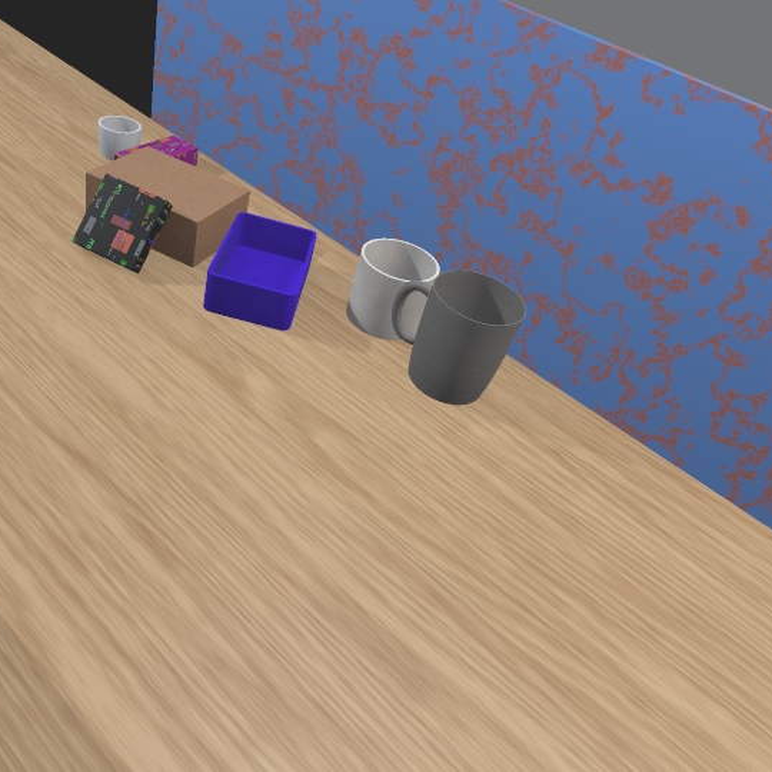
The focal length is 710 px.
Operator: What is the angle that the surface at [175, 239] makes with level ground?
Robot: about 90 degrees
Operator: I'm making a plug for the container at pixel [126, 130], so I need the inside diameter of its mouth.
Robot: about 2 inches
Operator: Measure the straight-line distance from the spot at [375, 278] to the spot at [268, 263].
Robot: about 6 inches
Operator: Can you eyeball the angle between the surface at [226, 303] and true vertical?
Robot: about 0 degrees
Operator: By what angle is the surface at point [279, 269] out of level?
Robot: about 0 degrees
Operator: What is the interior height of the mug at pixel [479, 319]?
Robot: about 4 inches
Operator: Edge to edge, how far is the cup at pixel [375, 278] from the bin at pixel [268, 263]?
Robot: about 2 inches
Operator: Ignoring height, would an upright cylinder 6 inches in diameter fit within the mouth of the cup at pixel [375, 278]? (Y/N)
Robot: N
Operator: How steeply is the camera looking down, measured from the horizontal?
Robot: about 38 degrees
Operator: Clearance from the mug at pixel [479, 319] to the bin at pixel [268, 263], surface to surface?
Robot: about 4 inches
